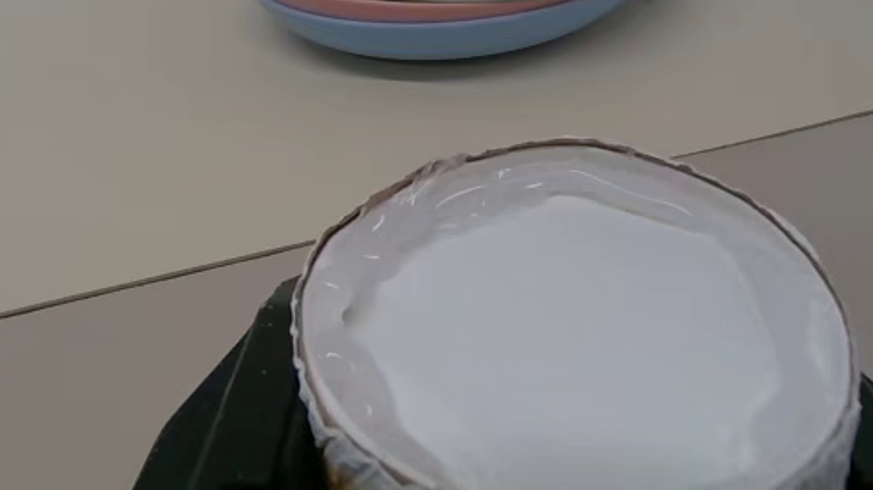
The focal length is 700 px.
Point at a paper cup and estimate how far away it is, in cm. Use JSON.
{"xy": [575, 364], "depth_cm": 6.3}
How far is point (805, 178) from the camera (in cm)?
21.6
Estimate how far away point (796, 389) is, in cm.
6.2
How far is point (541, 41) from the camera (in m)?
0.274
